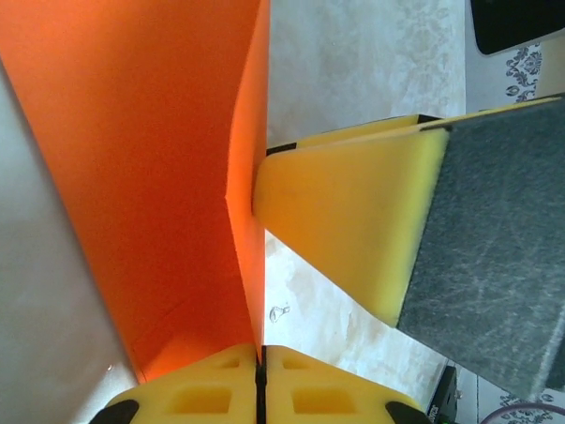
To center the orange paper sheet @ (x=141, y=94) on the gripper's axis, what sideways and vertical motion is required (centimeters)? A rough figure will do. It's 3 centimeters left and 6 centimeters up in the gripper's frame.
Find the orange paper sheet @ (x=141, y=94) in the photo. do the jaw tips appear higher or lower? The jaw tips are lower in the photo.
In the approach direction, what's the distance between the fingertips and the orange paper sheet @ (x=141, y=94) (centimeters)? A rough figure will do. The orange paper sheet @ (x=141, y=94): 2 centimeters.
